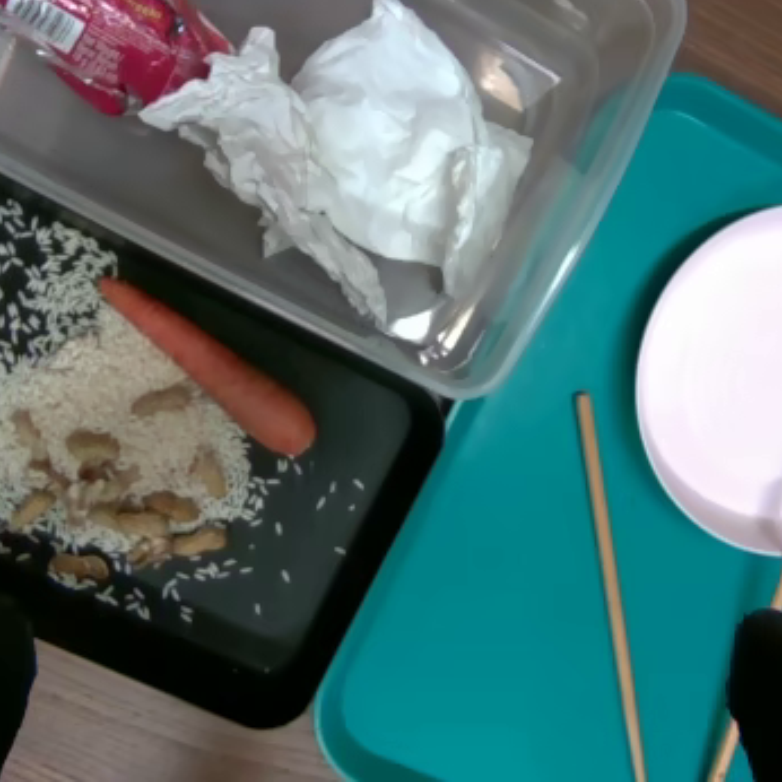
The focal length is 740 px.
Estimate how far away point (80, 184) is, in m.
0.359
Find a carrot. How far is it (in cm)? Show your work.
Position in the image: (213, 371)
Edges: (102, 279), (310, 445)
Span in the image = √((310 - 102)² + (445 - 279)²) = 266 px
Physical span ≈ 13.0 cm
Distance from the camera = focal length × physical span / span in the image = 740 × 13.0 / 266 = 36.2 cm
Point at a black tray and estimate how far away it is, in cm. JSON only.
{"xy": [360, 579], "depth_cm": 38.0}
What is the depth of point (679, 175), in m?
0.390
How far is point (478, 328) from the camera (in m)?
0.374
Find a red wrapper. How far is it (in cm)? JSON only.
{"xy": [89, 10], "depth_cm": 33.3}
